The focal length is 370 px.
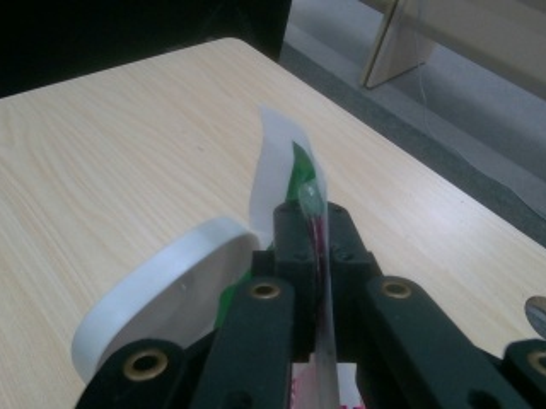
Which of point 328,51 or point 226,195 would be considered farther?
point 328,51

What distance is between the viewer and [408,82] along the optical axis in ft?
6.211

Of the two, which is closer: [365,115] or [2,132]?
[2,132]

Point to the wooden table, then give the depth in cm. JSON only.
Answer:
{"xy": [65, 171], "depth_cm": 35.5}

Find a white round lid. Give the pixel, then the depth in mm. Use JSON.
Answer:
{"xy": [168, 295], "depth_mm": 112}

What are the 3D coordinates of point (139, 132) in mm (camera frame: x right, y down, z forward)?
(-147, -80, 408)

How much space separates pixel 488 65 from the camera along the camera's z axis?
1.402 meters

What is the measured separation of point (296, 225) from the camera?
0.095 m

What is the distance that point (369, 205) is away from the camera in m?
0.392

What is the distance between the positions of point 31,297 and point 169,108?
0.839 ft

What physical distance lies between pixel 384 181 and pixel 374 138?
0.246ft

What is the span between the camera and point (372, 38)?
2138 millimetres

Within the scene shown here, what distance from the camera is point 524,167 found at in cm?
158.6

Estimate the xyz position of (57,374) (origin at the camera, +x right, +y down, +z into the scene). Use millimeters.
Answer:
(-144, 113, 246)

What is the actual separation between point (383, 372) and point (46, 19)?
41.56 inches

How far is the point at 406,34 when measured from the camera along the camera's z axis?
5.500 ft

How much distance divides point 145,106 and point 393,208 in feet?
1.001

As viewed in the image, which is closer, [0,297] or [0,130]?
[0,297]

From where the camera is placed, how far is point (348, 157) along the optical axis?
1.432 ft
